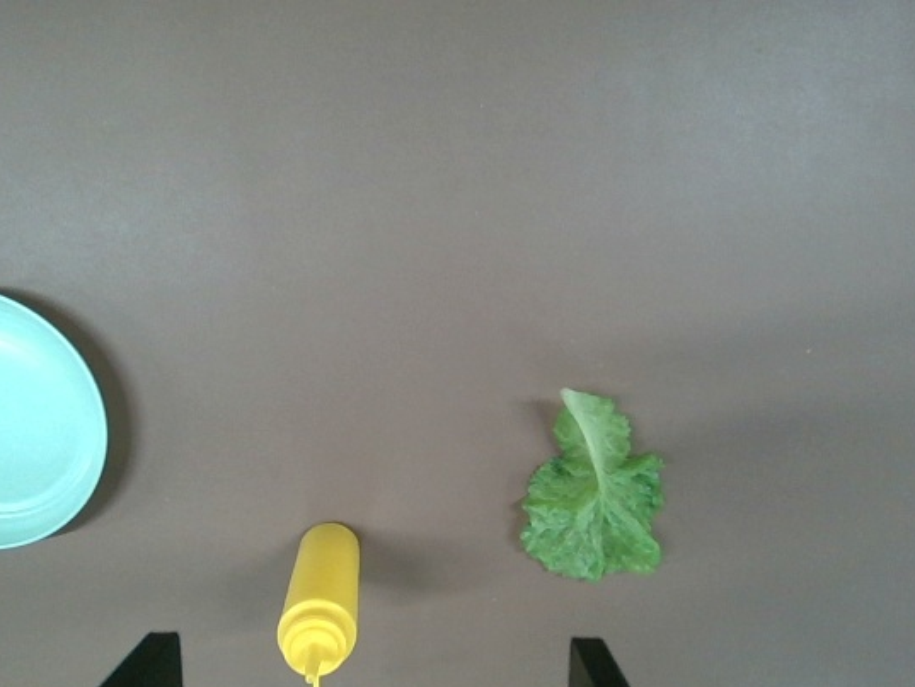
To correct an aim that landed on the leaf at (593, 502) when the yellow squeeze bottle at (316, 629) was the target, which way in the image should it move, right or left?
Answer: Left
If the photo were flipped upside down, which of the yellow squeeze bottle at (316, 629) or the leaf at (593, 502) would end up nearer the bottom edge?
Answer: The leaf
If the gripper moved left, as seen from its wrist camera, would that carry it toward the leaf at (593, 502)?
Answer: No
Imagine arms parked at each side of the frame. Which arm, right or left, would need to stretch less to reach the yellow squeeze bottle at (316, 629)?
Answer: Left
